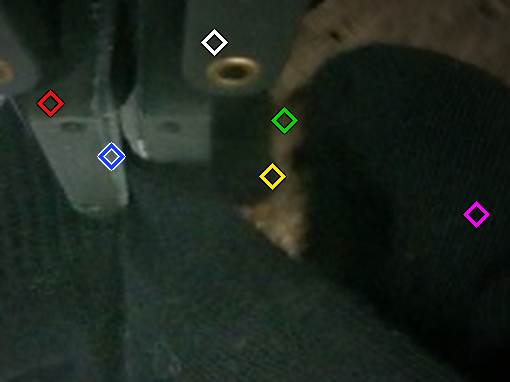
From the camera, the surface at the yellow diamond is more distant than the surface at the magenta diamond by 2.6 centimetres.
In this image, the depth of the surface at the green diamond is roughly 13.5 centimetres.
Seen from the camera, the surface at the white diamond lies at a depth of 6.8 centimetres.
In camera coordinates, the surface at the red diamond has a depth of 7.8 centimetres.
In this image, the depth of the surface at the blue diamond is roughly 8.9 centimetres.
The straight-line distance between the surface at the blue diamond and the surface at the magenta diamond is 5.9 centimetres.
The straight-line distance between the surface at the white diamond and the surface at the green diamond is 6.8 centimetres.
